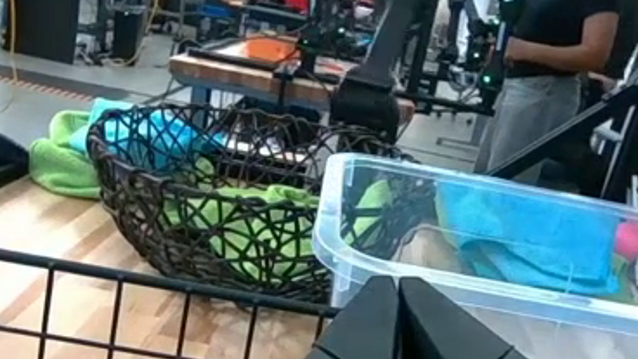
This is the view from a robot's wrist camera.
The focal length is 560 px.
how far forward along the gripper's pointing direction is the teal towel located at column 533, row 243 relative to the finger tips
Around 29.6 cm

In this wrist-cam shot, is the teal towel located at column 533, row 243 on the left or the right side of the fingers?
Right

